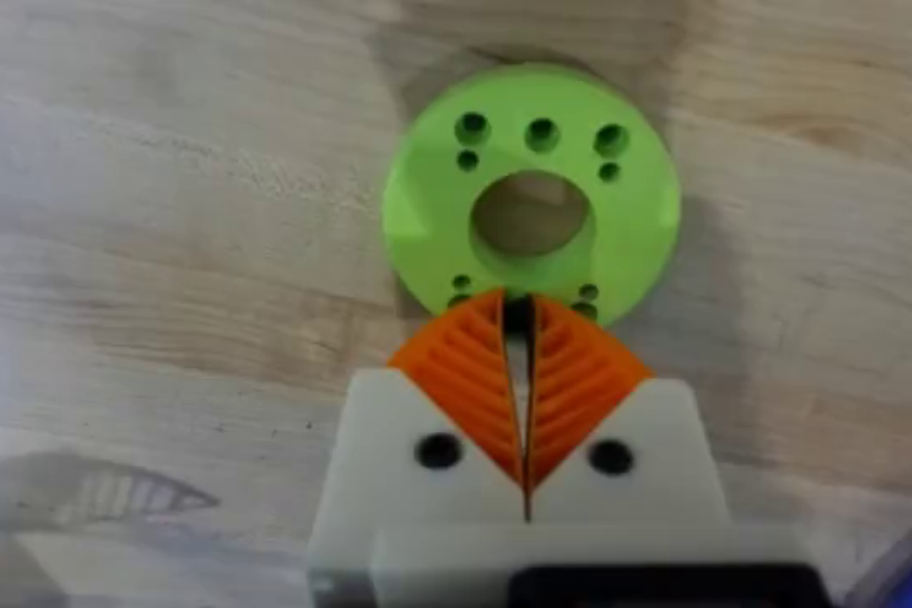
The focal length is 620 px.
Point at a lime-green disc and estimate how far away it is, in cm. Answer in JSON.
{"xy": [532, 117], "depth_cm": 16.7}
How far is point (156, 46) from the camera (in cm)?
17.2
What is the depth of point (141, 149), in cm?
18.7
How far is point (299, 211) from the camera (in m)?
0.199
